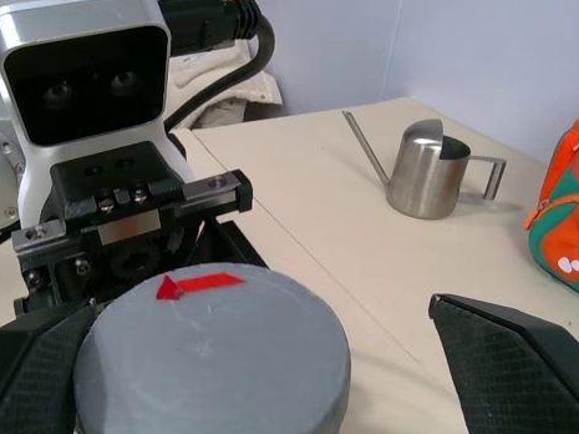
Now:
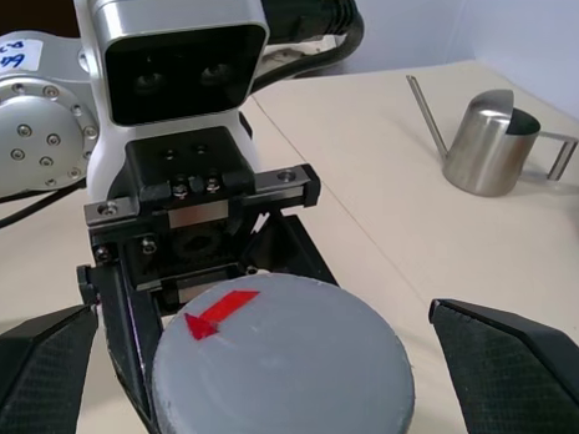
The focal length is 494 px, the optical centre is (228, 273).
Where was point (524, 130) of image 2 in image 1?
[456, 154]
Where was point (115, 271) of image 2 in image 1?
[48, 295]
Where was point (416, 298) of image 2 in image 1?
[372, 321]
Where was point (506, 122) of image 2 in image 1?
[438, 149]
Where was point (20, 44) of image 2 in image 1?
out of view
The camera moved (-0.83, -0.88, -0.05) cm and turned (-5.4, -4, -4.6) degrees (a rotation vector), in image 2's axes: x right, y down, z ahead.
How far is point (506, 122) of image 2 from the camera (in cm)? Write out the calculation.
Same point in image 1: (438, 149)
Lens distortion: small
Corrected for the turn = (438, 149) rotated by (5.4, 4, 4.6) degrees = (499, 113)
Disparity in y = 113 − 122 = -9 px, too small to triangulate
Depth by eye ≈ 45.4 cm
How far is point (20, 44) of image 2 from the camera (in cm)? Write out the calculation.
Same point in image 1: out of view, so can't triangulate
Depth by eye ≈ 19.7 cm
